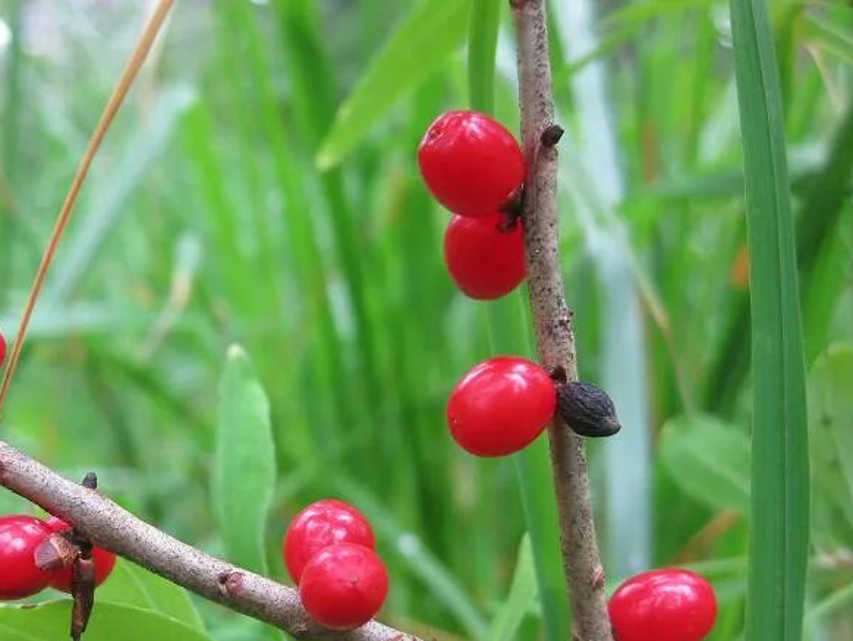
Query: What would the pair of red berries at (477,200) measure tip to tip? Report lengths in cm.
Result: 1.4 centimeters
